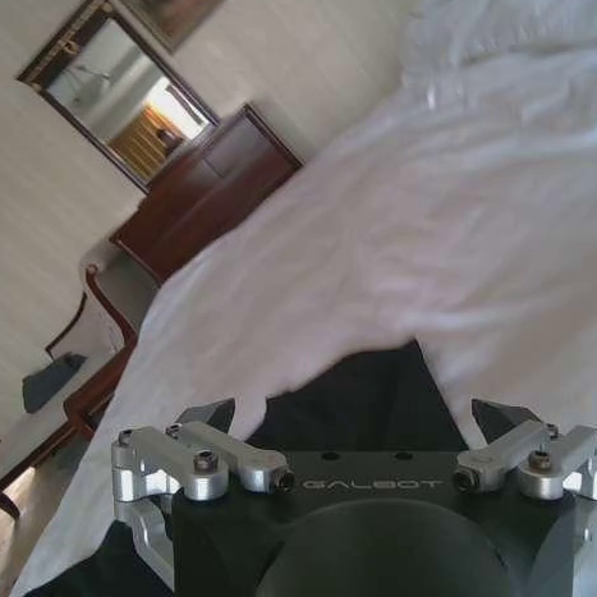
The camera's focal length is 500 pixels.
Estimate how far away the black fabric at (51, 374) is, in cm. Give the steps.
True size ≈ 44.6 cm
Endpoints: (23, 401), (74, 354)
Size in the image = √((74 − 23)² + (401 − 354)²) = 69 px
Distance from the camera = focal length × true size / size in the image = 500 × 44.6 / 69 = 323.2 cm
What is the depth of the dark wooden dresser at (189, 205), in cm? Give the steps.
True size ≈ 108.8 cm
Endpoints: (134, 256), (271, 132)
Size in the image = √((271 − 134)² + (256 − 132)²) = 185 px
Distance from the camera = focal length × true size / size in the image = 500 × 108.8 / 185 = 294.1 cm
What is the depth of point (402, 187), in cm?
70.5
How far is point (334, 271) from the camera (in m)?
0.673
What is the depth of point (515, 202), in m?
0.492
